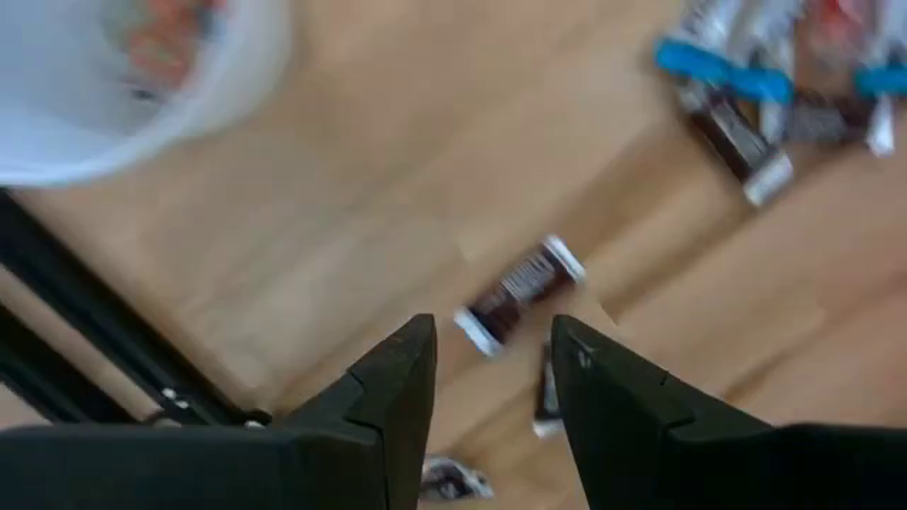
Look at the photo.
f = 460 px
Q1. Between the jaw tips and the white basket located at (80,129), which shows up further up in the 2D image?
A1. the white basket located at (80,129)

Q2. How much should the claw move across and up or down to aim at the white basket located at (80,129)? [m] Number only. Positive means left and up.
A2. [0.163, 0.042]

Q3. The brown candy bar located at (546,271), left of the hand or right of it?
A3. right

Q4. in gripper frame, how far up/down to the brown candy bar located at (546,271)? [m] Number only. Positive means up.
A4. -0.048

